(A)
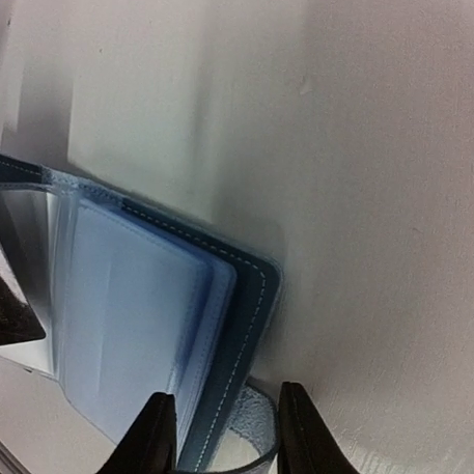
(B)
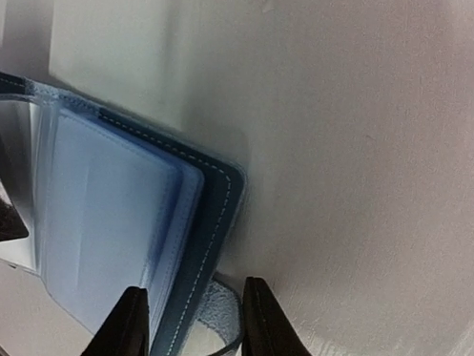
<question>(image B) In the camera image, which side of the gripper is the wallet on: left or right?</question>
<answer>Left.</answer>
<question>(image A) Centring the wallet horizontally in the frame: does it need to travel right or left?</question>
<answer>Right.</answer>
